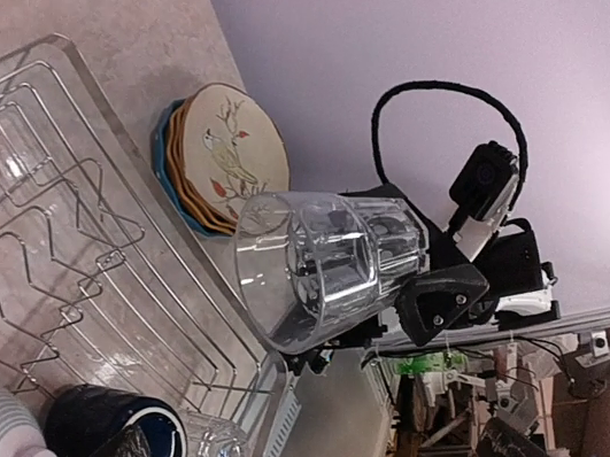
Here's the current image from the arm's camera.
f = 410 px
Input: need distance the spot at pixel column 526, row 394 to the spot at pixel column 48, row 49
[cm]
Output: 114.9 cm
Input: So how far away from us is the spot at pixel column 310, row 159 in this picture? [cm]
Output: 79.7 cm
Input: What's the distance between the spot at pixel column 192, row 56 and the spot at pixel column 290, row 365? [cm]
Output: 51.1 cm
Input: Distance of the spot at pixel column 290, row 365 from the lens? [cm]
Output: 63.5 cm
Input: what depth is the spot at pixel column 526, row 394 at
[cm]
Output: 86.0 cm
